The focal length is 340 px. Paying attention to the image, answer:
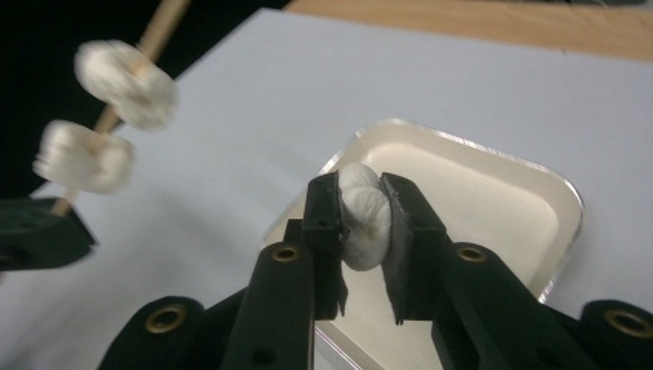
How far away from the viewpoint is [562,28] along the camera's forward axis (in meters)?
0.308

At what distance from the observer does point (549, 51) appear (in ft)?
0.884

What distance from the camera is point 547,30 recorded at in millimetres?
313

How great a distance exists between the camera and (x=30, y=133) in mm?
619

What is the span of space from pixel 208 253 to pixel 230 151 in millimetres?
105

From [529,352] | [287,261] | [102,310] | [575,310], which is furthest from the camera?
[102,310]

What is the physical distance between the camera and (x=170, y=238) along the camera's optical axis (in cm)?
27.7

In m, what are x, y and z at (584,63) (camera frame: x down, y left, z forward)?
(-0.091, -0.195, 0.250)

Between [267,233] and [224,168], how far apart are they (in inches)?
4.23

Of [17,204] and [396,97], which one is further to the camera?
[396,97]

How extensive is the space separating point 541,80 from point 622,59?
54mm

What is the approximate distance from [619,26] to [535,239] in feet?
0.780

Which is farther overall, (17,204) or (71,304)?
(71,304)

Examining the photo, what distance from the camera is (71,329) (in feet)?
0.827

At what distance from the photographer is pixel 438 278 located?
76 millimetres

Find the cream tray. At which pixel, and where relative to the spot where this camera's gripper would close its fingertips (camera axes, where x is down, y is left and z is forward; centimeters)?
[493,201], offset (0.4, -9.5, 9.5)

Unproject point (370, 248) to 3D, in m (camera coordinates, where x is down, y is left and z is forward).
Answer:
(0.017, -0.012, 0.089)

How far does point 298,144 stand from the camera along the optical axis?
29.6 cm
